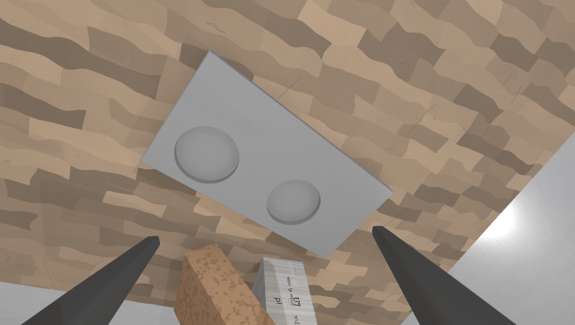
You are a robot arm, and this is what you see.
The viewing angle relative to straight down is 27°.
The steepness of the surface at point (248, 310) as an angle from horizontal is 90°.
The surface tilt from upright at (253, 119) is 90°.
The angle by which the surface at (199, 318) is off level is 55°.
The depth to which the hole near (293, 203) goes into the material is 0.5 cm.
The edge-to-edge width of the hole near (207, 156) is 3.8 cm.
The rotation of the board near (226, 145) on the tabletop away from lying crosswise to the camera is 39°.
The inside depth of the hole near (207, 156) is 0.4 cm.
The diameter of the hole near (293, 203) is 3.8 cm.
